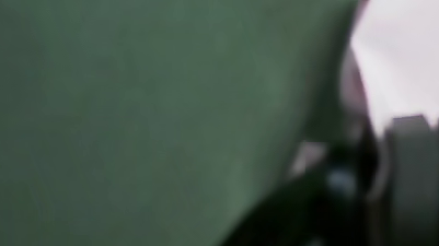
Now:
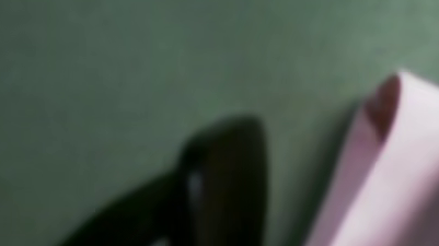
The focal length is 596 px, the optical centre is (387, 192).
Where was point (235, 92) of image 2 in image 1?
out of view
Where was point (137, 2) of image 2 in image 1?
out of view
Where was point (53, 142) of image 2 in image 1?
[104, 45]
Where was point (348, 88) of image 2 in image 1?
out of view
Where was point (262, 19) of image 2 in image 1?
out of view
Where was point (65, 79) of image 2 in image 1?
out of view
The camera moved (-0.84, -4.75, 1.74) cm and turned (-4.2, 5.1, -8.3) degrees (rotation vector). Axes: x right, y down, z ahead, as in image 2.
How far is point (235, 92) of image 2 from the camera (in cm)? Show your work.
In image 1: out of view, so can't triangulate
Depth ≈ 13.1 cm
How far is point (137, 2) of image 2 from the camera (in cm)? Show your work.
In image 1: out of view, so can't triangulate
Depth ≈ 12.8 cm
